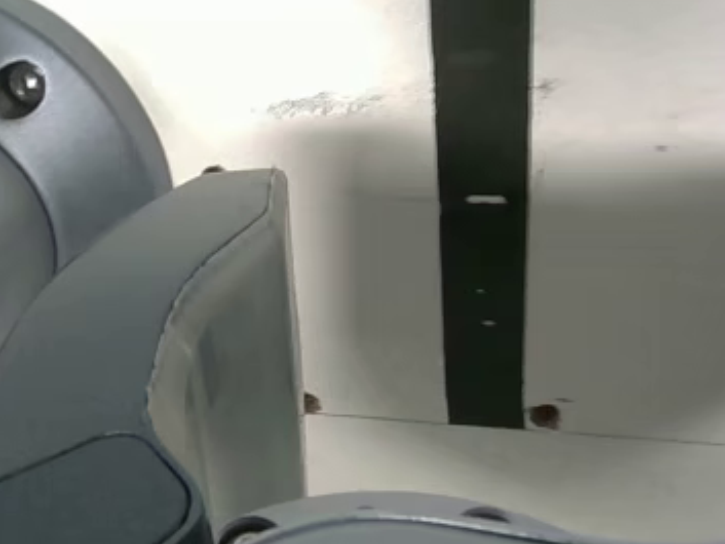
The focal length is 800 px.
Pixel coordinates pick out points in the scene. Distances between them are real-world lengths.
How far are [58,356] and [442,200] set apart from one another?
0.386 feet

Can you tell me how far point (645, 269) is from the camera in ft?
0.61

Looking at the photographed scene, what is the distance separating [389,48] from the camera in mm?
168

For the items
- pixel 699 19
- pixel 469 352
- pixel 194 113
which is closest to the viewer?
pixel 699 19

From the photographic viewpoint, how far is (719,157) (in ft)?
0.56

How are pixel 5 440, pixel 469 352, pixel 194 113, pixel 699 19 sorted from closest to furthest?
pixel 5 440, pixel 699 19, pixel 194 113, pixel 469 352

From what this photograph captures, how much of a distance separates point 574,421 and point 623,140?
3.11 inches

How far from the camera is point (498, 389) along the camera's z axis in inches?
8.38

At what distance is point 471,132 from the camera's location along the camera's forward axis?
0.17 meters

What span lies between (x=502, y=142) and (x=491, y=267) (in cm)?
3.2

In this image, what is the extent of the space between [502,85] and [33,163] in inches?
4.02

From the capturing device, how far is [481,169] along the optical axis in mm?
180

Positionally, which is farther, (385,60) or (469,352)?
(469,352)

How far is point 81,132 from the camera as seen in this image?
6.81 inches

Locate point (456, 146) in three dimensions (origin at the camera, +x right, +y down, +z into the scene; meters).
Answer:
(0.020, -0.027, 0.178)

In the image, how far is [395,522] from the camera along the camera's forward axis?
6.2 centimetres

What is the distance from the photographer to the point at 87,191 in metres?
0.18

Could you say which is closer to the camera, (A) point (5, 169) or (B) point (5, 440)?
(B) point (5, 440)

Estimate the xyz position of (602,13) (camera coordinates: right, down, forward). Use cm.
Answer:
(4.6, -5.0, 15.8)

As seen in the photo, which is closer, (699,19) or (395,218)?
(699,19)

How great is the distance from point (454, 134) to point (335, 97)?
27 millimetres

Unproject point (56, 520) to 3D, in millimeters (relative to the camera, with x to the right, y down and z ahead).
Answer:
(-26, 21, 66)

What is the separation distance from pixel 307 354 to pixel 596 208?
0.273 ft
